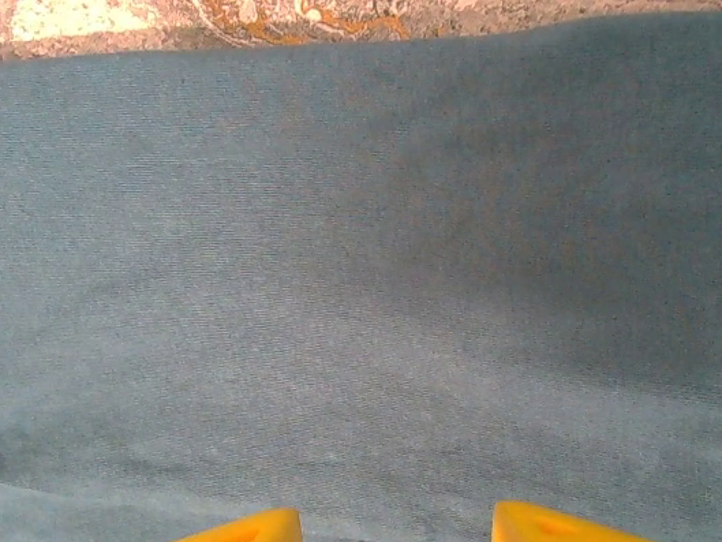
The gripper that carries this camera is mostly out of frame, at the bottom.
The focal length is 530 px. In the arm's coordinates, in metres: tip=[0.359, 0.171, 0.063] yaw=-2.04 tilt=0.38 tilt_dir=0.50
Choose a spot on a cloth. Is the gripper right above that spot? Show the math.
Cloth: pixel (386, 290)
Going straight down, the gripper lands at: (453, 424)
Offset right in the picture ≈ -0.016 m
Offset up in the picture ≈ 0.034 m
Picture right, in the arm's axes = (cos(yaw), sin(yaw)) = (cos(-2.04), sin(-2.04)) = (-0.452, -0.892)
Picture up, in the arm's axes = (-sin(yaw), cos(yaw)) = (0.892, -0.452)
Move = offset right × picture right + offset up × picture up = -0.016 × (-0.452, -0.892) + 0.034 × (0.892, -0.452) = (0.038, -0.001) m
New position = tip + move = (0.359, 0.171) + (0.038, -0.001) = (0.397, 0.170) m
Length of the move = √(0.038² + (-0.001)²) = 0.038 m
Lined up (within 0.02 m)? 0.038 ≥ 0.02, so no
